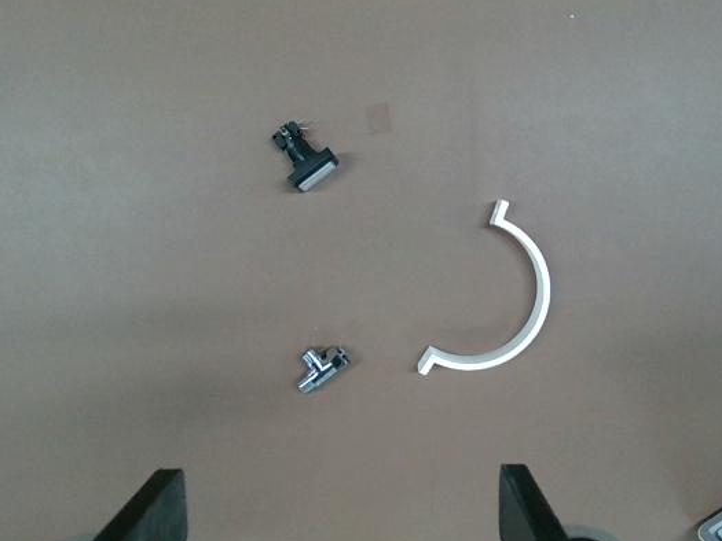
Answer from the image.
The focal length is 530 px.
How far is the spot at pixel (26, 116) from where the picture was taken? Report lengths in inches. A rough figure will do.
22 in.

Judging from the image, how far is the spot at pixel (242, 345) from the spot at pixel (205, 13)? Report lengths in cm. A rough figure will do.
34 cm.

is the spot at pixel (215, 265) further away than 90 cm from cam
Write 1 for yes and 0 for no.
0

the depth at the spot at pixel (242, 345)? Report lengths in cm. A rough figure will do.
57 cm.

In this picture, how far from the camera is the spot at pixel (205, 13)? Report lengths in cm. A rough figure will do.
53 cm.

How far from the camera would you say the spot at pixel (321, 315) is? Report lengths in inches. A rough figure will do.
22 in.

